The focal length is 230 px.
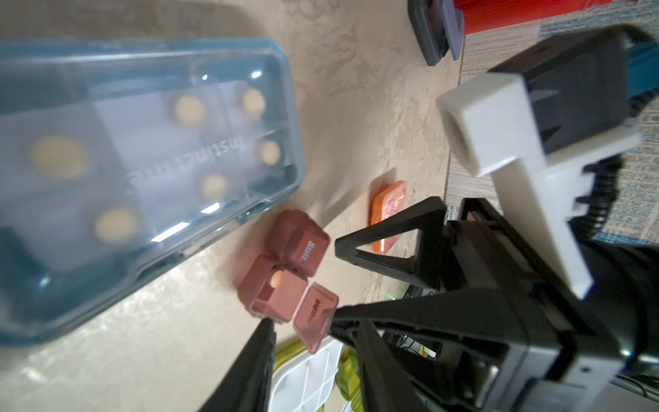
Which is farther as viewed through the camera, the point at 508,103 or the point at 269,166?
the point at 269,166

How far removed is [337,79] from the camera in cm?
16.0

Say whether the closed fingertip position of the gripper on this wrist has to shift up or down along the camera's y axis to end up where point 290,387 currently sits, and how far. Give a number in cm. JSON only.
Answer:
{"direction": "down", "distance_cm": 7.6}

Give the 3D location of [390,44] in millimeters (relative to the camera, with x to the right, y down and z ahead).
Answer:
(65, -133, 209)

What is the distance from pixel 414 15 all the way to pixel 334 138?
15.9 cm

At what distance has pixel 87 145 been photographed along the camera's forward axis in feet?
0.226

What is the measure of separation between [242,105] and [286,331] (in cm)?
14.9

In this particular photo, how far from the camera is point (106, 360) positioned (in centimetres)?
8.6

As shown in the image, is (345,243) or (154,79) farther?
(345,243)

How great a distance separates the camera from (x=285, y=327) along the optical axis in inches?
6.69

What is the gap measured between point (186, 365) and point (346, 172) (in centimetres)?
15.3

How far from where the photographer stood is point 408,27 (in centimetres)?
23.2

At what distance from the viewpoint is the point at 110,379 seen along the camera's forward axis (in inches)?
3.47

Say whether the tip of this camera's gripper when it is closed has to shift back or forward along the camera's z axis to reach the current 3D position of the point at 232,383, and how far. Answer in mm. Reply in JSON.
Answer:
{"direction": "back", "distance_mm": 40}

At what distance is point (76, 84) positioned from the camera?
0.210 ft

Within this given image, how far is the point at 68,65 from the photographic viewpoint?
0.205 ft

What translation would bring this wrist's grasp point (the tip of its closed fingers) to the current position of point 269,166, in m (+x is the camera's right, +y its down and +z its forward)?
(-0.025, -0.066, 0.020)

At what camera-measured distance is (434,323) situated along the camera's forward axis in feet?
0.322

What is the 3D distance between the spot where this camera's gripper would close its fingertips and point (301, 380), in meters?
0.105

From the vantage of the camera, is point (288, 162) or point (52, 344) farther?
point (288, 162)

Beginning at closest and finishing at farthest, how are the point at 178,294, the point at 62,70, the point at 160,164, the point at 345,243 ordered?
the point at 62,70 < the point at 160,164 < the point at 178,294 < the point at 345,243

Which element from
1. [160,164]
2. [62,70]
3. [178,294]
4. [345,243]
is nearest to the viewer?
[62,70]

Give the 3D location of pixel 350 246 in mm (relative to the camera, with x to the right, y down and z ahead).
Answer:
(22, 31, 163)

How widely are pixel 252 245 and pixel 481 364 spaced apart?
11.7cm

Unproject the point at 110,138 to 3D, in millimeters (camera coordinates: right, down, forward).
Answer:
(-65, -18, 72)

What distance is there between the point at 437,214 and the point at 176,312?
152 mm

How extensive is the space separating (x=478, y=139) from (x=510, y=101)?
1.3 cm
